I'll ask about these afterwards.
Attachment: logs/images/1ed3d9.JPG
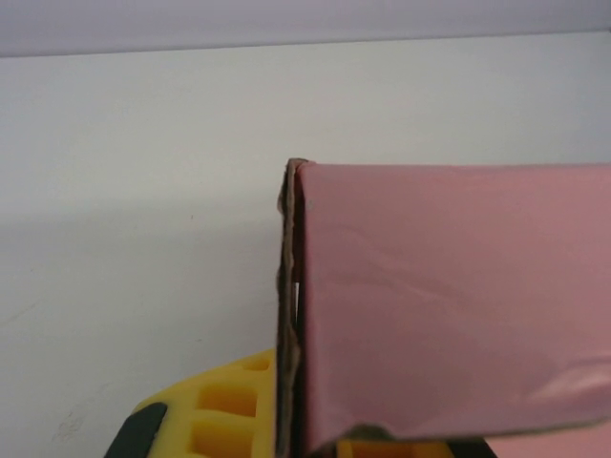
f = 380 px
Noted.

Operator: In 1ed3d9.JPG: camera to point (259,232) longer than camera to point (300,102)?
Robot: no
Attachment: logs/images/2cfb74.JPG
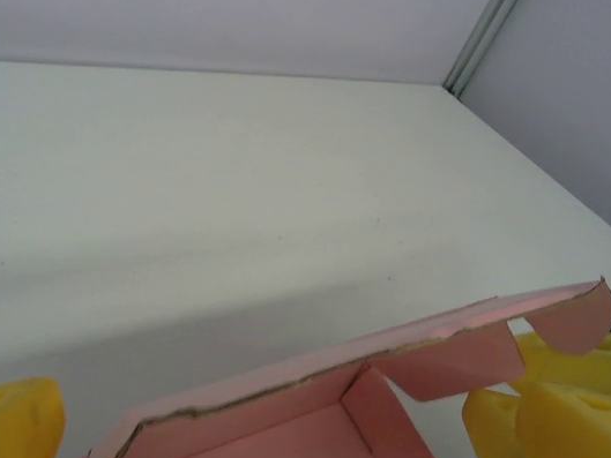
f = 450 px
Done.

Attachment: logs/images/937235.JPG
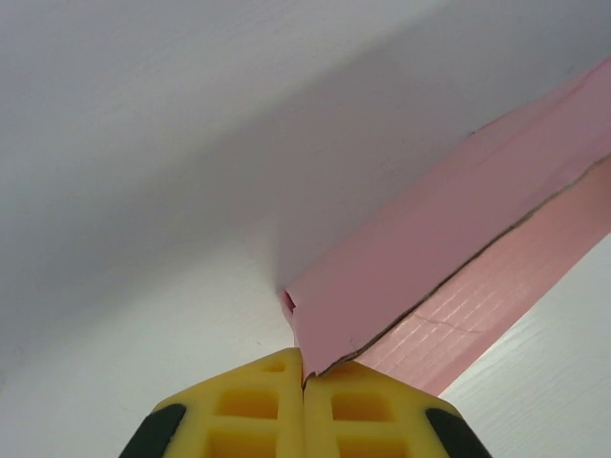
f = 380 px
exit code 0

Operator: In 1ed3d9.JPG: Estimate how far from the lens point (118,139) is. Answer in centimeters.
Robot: approximately 32.2 cm
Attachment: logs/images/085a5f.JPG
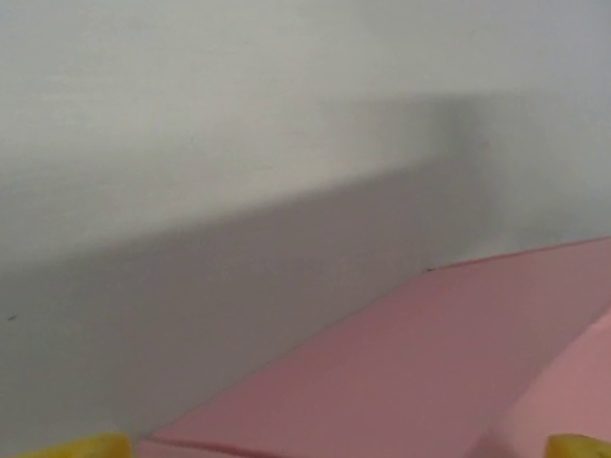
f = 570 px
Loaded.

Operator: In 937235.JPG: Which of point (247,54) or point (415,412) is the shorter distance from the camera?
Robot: point (415,412)
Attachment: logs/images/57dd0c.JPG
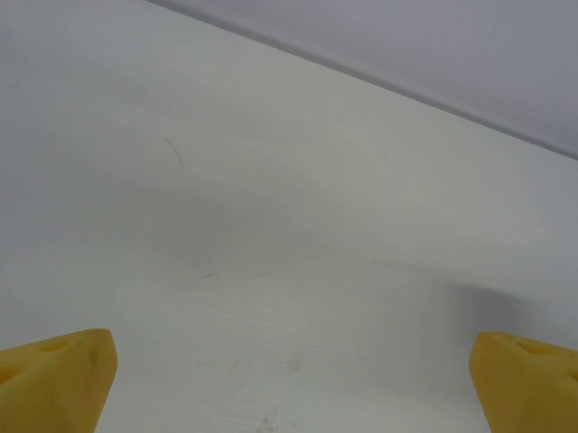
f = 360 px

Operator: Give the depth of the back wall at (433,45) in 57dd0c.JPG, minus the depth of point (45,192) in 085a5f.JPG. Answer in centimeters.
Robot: 30.9 cm
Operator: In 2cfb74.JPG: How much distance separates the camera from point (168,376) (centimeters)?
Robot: approximately 25.0 cm
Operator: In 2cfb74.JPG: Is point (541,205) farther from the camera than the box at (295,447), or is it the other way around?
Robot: point (541,205)
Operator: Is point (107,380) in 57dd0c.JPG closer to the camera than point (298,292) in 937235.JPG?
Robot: yes
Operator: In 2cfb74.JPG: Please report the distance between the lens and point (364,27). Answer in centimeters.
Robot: approximately 63.4 cm
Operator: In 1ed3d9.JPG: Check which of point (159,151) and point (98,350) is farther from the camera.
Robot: point (159,151)
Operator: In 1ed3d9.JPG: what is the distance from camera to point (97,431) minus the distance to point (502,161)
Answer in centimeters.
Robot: approximately -15.8 cm
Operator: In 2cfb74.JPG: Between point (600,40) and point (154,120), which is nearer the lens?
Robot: point (154,120)
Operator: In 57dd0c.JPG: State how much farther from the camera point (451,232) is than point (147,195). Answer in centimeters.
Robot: approximately 9.7 cm
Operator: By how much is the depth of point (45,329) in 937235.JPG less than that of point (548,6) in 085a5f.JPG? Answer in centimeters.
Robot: 21.3 cm
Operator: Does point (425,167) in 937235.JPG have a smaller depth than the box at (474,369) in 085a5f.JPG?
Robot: no
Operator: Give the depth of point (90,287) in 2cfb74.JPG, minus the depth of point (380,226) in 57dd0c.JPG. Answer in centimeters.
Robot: -10.3 cm
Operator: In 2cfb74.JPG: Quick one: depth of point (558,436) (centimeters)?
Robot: approximately 8.1 cm
